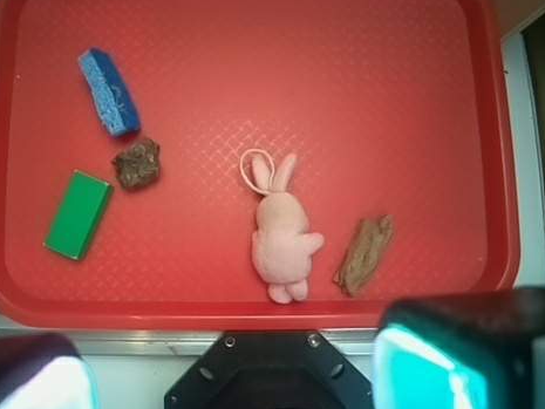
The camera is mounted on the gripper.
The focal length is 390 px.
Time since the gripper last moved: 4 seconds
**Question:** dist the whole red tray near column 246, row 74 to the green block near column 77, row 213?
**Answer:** 16.6 cm

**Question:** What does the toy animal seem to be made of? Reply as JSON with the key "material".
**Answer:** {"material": "fabric"}

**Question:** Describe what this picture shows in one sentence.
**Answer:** A pink plush bunny, a green block, a blue sponge-like piece and two brown objects lie spread out on a red tray, with parts of a gripper at the bottom edge.

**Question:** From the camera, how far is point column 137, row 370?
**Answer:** 27.6 cm

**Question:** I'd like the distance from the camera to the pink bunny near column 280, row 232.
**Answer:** 26.4 cm

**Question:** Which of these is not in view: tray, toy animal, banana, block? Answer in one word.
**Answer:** Banana

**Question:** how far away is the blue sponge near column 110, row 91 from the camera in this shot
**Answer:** 26.4 cm

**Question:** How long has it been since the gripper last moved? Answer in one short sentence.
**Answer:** It has been 4 seconds since the gripper last moved.

